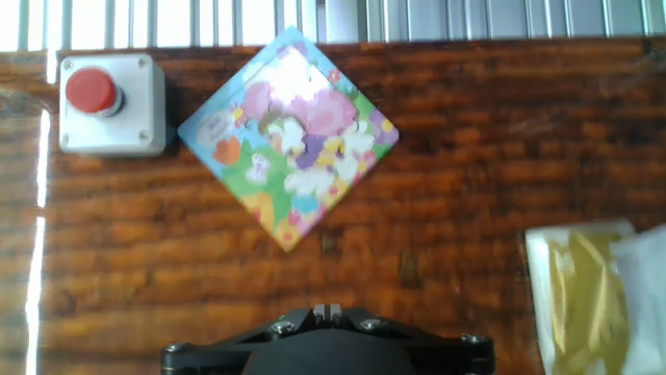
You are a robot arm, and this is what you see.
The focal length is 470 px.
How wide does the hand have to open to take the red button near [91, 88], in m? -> 0.034 metres
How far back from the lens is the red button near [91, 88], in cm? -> 34.1 centimetres
